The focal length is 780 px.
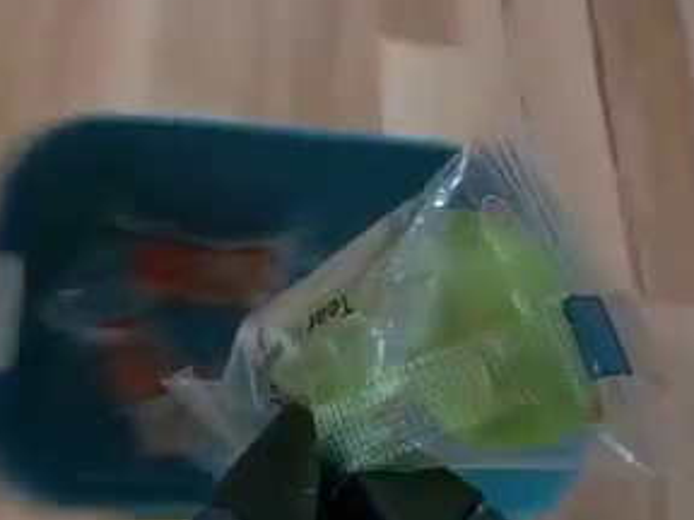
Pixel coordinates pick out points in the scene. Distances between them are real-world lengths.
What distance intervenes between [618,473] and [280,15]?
8.20 inches

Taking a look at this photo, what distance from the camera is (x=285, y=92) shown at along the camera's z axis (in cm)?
29.7

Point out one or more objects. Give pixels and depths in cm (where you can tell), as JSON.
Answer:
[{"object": "teal tray", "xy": [34, 323], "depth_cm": 20.6}, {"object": "clear wrapper", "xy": [459, 347]}]

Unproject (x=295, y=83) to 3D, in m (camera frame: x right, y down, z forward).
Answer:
(-0.021, -0.067, 0.300)

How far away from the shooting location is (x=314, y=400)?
0.099 metres

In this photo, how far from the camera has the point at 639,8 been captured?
0.354m

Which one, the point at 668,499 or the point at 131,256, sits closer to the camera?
the point at 131,256

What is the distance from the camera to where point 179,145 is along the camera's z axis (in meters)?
0.221

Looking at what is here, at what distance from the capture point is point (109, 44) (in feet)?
0.947

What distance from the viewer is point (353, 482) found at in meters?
0.082

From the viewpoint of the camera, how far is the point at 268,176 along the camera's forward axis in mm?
236

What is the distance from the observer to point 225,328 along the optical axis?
0.240m

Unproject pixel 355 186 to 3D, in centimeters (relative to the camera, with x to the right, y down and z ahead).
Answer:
(0.2, -2.2, 24.2)

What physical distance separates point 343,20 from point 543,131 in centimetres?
8.9

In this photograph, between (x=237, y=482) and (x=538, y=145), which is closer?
(x=237, y=482)

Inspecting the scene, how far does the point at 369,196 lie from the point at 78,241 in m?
0.089

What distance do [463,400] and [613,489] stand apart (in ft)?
0.644

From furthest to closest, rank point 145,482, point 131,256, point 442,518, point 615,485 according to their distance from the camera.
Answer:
point 615,485 → point 131,256 → point 145,482 → point 442,518
